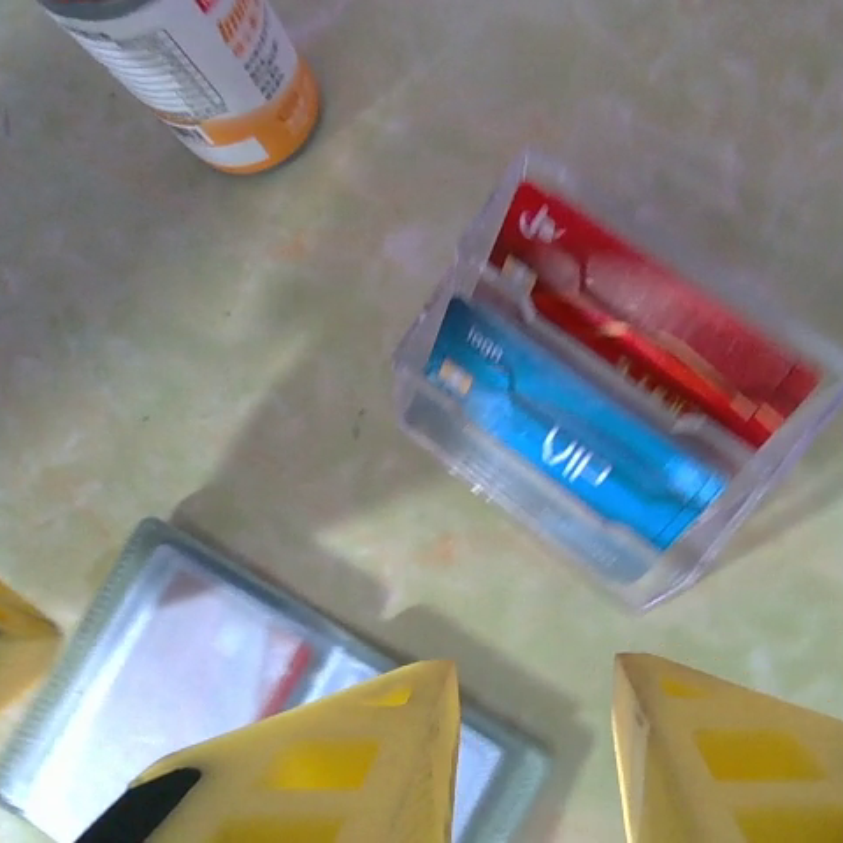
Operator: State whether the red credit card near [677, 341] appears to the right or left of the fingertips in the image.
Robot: right
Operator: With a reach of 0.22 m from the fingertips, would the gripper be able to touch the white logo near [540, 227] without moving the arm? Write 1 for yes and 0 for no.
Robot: 1
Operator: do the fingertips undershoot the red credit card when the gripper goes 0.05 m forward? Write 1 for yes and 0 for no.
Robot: 1
